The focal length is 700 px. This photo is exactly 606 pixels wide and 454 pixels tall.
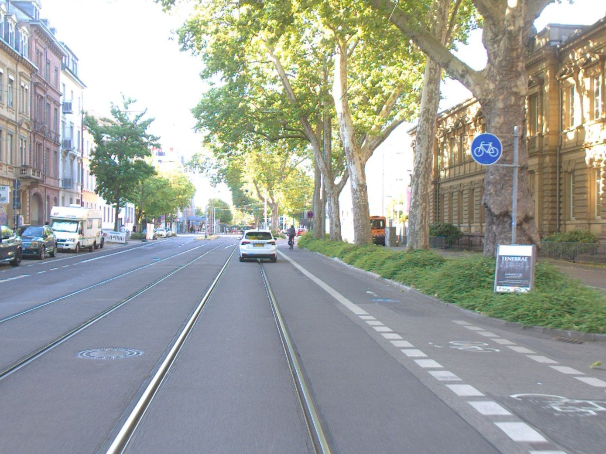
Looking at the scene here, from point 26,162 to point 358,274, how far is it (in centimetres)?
3599

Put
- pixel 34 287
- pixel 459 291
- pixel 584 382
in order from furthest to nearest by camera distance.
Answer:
pixel 34 287 → pixel 459 291 → pixel 584 382

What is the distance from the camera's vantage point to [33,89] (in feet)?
177

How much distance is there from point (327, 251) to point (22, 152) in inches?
1033

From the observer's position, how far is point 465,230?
5204cm

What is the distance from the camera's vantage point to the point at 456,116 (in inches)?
2145

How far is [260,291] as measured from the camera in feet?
56.5

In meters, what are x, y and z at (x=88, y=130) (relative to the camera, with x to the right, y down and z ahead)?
(-22.72, -9.79, 73.53)

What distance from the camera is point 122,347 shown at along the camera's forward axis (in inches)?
351

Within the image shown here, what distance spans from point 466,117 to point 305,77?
14.7m

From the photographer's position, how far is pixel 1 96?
4694 centimetres

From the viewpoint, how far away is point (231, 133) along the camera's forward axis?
57685 mm

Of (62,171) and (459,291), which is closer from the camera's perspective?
(459,291)

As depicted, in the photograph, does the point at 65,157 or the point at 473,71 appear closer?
the point at 473,71

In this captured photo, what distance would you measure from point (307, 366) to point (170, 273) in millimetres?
15898

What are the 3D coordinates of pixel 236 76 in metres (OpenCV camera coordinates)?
(-4.97, -10.72, 52.32)

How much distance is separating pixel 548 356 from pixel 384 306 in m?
5.55

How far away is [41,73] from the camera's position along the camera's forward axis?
56493 millimetres

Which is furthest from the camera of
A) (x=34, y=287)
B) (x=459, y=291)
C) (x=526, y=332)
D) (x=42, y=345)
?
(x=34, y=287)

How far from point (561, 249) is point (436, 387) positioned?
2538cm

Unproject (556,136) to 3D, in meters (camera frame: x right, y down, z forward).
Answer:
(13.06, -4.43, 36.91)

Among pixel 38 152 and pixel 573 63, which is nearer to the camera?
pixel 573 63

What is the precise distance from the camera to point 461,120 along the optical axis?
53.3 m
